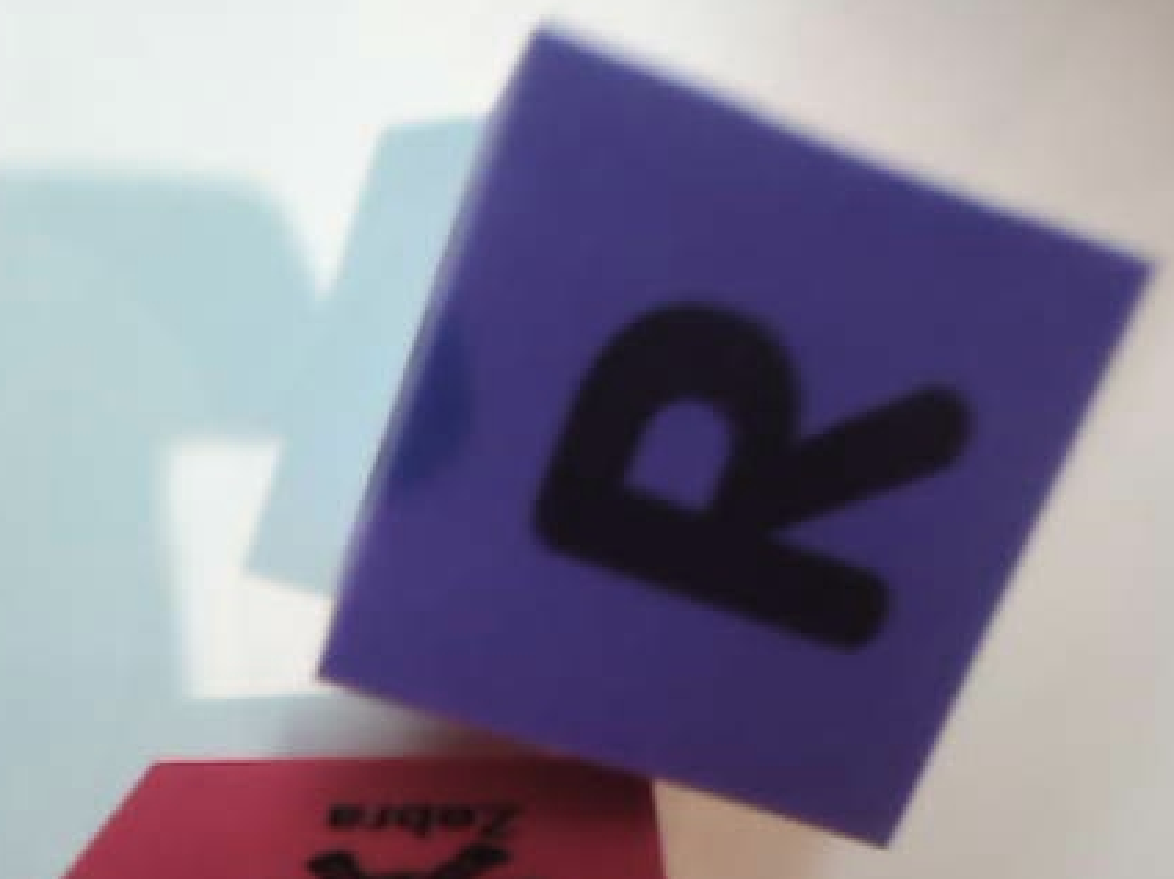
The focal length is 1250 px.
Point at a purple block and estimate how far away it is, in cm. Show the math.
Pixel: (744, 393)
Endpoints: (599, 762), (836, 151)
Size in the image = √((836 - 599)² + (762 - 151)²) = 655 px
Physical size ≈ 5.0 cm
Depth = focal length · physical size / size in the image = 1250 · 5.0 / 655 = 9.5 cm
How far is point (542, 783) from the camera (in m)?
0.120
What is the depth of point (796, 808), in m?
0.105
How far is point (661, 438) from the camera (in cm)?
9.7
